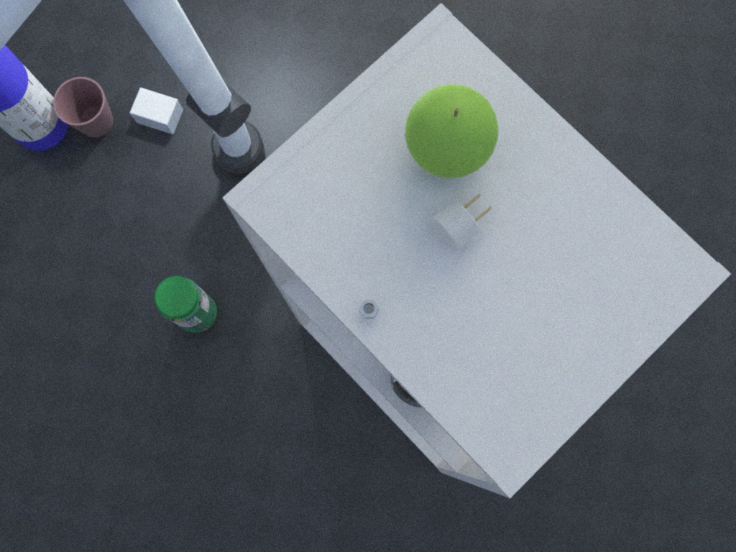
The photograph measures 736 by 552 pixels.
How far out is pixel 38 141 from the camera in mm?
1292

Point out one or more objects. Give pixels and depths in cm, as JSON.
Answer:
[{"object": "block", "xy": [157, 111], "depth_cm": 129.3}, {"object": "jar", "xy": [185, 304], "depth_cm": 113.0}]

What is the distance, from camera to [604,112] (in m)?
1.330

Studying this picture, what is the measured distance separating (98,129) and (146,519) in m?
0.594

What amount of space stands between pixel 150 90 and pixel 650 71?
2.604 feet

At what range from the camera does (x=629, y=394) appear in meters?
1.239

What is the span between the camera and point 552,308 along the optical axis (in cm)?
61.7

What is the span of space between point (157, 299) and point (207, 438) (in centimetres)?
23.6

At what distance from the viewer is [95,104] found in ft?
4.372

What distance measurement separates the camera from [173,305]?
113.0 cm

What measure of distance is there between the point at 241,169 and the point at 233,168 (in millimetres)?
13

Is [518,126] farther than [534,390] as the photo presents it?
Yes

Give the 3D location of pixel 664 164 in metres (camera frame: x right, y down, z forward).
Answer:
(0.465, -0.175, 1.311)

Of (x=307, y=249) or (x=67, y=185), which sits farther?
(x=67, y=185)

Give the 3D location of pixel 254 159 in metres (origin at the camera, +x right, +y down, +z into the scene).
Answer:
(-0.175, -0.180, 1.286)

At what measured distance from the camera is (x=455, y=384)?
23.88 inches

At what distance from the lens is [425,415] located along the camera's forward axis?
0.913 meters

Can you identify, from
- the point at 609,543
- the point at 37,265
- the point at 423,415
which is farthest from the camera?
the point at 37,265
